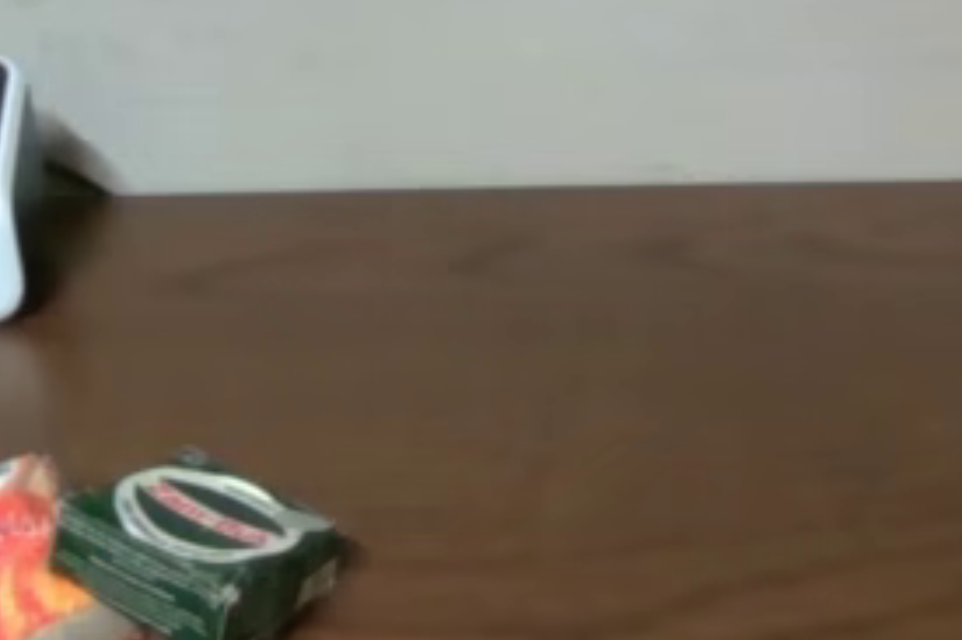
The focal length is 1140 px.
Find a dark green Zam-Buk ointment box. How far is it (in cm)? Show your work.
Position in the image: (187, 547)
Edges: (77, 492), (301, 607)
Size in the image = √((301 − 77)² + (607 − 492)²) = 252 px
Real size ≈ 7.2 cm
Depth = focal length × real size ÷ size in the image = 1140 × 7.2 ÷ 252 = 32.6 cm
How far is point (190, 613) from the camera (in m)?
0.303
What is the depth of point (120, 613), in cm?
32.6
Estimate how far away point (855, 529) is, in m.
0.371
